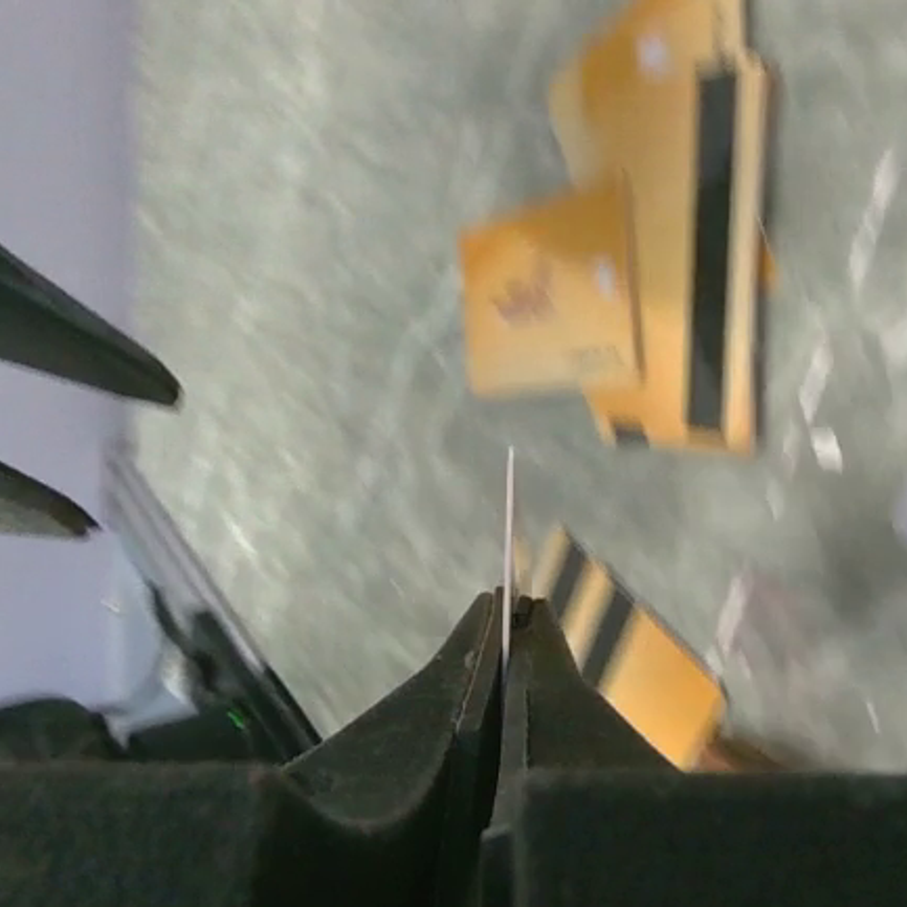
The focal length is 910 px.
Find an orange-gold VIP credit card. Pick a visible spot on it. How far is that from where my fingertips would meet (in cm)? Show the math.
Where the fingertips would meet: pixel (513, 613), depth ≈ 14.9 cm
Orange-gold VIP credit card: pixel (547, 256), depth ≈ 26.1 cm
Forward = object depth - fingertip depth = 26.1 - 14.9 = 11.2 cm
Right of the fingertips ≈ 0.6 cm
Down from the fingertips ≈ -8.8 cm
Straight-line distance = sqrt(forward^2 + right^2 + down^2) = sqrt(11.2^2 + 0.6^2 + (-8.8)^2) = 14.3 cm
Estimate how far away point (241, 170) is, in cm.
43.0
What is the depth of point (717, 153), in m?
0.209
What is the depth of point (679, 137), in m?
0.216
